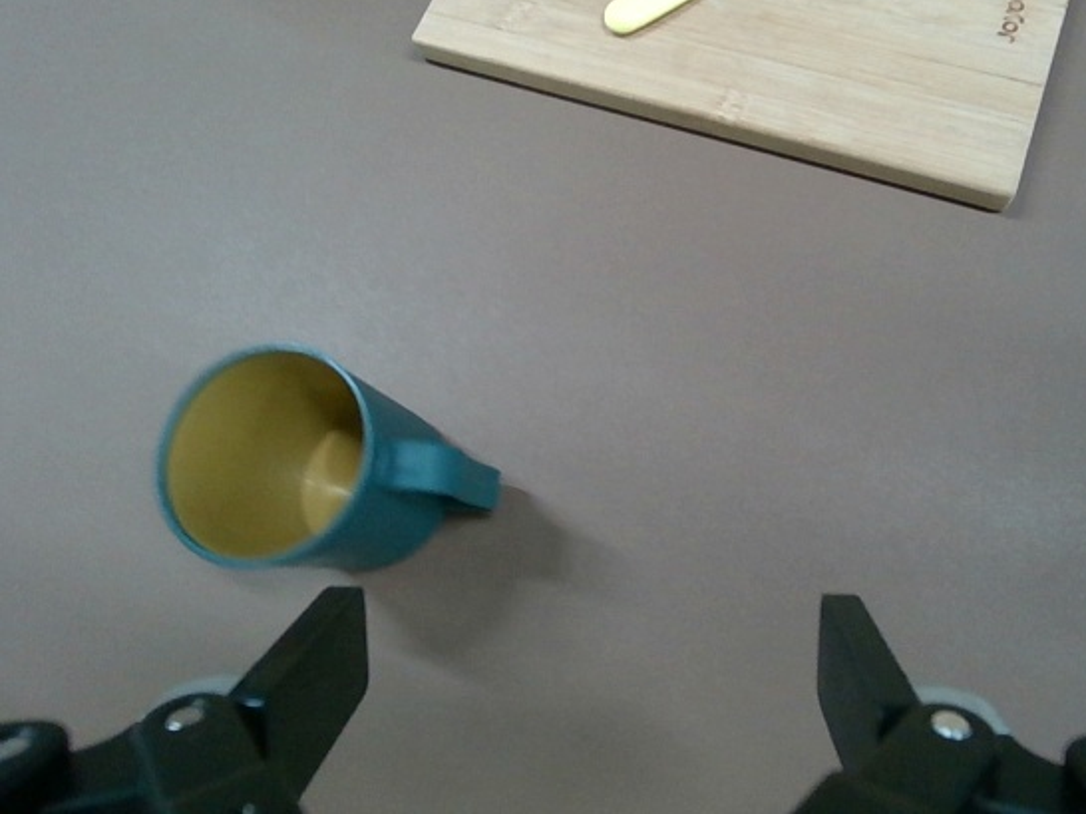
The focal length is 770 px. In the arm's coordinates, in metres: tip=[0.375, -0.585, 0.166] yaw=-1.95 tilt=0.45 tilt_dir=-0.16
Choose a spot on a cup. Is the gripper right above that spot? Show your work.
Cup: at (293, 464)
Going straight down, the gripper lands at: (665, 631)
Error right in the picture ≈ -0.165 m
Error up in the picture ≈ 0.073 m
Picture right, in the arm's axes = (cos(yaw), sin(yaw)) = (cos(-1.95), sin(-1.95)) = (-0.370, -0.929)
Picture up, in the arm's axes = (-sin(yaw), cos(yaw)) = (0.929, -0.370)
Move = error right × picture right + error up × picture up = -0.165 × (-0.370, -0.929) + 0.073 × (0.929, -0.370) = (0.129, 0.126) m
New position = tip + move = (0.375, -0.585) + (0.129, 0.126) = (0.504, -0.459) m
Distance to move = √(0.129² + 0.126²) = 0.180 m
Lined up (within 0.02 m)? 0.180 ≥ 0.02, so no
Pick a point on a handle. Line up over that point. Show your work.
Handle: at (647, 2)
Going straight down, the gripper lands at: (665, 631)
Error right in the picture ≈ 0.002 m
Error up in the picture ≈ 0.313 m
Picture right, in the arm's axes = (cos(yaw), sin(yaw)) = (cos(-1.95), sin(-1.95)) = (-0.370, -0.929)
Picture up, in the arm's axes = (-sin(yaw), cos(yaw)) = (0.929, -0.370)
Move = error right × picture right + error up × picture up = 0.002 × (-0.370, -0.929) + 0.313 × (0.929, -0.370) = (0.290, -0.118) m
New position = tip + move = (0.375, -0.585) + (0.290, -0.118) = (0.665, -0.703) m
Distance to move = √(0.290² + (-0.118)²) = 0.313 m
Already lined up (within 0.02 m)? 0.313 ≥ 0.02, so no
